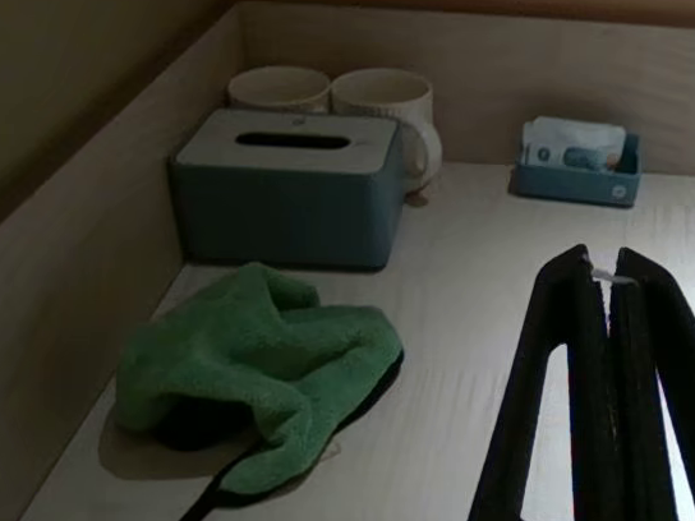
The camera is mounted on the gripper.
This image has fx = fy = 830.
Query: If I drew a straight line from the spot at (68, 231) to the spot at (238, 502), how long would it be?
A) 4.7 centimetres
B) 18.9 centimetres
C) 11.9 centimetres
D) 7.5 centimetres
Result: B) 18.9 centimetres
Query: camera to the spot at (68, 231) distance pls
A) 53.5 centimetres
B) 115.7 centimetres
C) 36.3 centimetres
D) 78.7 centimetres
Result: A) 53.5 centimetres
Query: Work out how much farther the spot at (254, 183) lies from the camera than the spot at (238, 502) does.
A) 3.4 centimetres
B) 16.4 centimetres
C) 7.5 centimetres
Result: B) 16.4 centimetres
